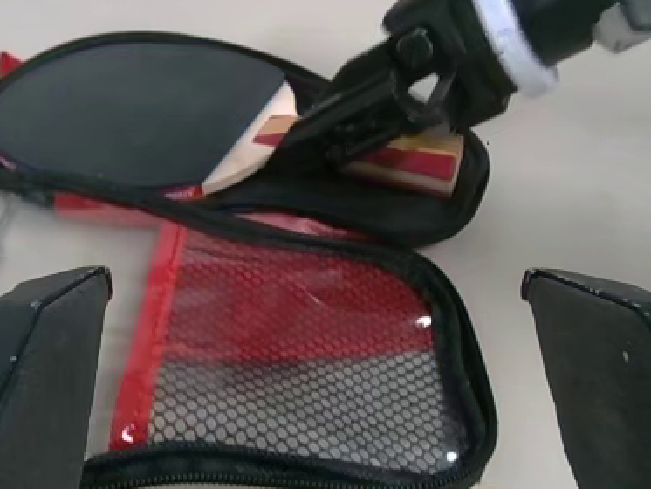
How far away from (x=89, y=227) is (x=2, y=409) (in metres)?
0.244

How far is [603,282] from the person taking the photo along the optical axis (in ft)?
0.311

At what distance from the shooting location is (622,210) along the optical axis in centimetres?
32.0

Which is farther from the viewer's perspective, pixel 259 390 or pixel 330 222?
pixel 330 222

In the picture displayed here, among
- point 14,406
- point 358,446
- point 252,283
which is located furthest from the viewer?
point 252,283

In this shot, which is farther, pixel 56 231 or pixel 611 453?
pixel 56 231

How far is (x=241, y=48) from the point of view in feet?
1.356

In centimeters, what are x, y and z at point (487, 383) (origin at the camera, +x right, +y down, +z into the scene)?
(5.4, 4.6, 23.7)

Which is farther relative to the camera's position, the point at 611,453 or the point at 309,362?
the point at 309,362

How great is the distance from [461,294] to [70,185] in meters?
0.174

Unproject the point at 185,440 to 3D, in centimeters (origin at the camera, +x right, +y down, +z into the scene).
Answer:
(-4.0, 5.7, 19.7)

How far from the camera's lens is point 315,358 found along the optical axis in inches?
9.45

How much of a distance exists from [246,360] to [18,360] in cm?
16.8

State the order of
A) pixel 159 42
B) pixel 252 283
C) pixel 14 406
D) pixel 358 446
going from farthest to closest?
1. pixel 159 42
2. pixel 252 283
3. pixel 358 446
4. pixel 14 406

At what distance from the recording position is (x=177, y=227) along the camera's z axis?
0.918 ft

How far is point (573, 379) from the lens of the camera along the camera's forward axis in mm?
94

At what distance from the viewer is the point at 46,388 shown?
73 mm

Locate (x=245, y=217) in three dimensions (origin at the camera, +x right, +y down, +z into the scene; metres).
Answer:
(-0.034, -0.011, 0.289)

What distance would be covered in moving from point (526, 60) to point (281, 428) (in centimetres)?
15.5

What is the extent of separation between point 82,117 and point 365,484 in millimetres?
239

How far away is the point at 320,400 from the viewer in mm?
226

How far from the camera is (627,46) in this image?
0.848 ft

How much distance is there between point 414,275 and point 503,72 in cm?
8.4
